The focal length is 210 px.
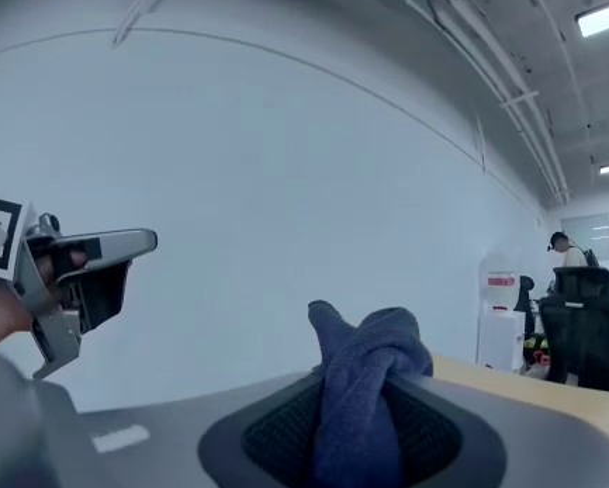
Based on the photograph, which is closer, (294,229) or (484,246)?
(294,229)

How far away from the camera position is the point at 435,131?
1.247 meters

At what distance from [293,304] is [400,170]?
34.50 inches

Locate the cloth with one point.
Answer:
[360,412]

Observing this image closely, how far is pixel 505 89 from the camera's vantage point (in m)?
1.127

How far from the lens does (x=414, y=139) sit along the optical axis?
1.134 meters

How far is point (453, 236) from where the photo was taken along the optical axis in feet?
3.819

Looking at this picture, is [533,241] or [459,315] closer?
[459,315]

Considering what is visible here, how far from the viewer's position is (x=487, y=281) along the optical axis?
3.903 ft

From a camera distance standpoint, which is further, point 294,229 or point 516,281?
point 516,281

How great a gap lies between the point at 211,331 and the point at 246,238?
12.58 inches

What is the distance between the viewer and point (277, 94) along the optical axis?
84.2cm

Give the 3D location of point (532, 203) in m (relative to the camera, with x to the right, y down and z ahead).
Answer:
(3.505, -0.774, 2.157)

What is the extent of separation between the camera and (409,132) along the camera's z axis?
113.1 centimetres

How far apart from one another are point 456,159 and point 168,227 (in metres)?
1.792

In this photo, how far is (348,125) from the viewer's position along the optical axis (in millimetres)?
956

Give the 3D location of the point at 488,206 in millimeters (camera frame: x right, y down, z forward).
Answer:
(1610, -388, 1447)

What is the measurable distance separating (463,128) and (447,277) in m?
1.432
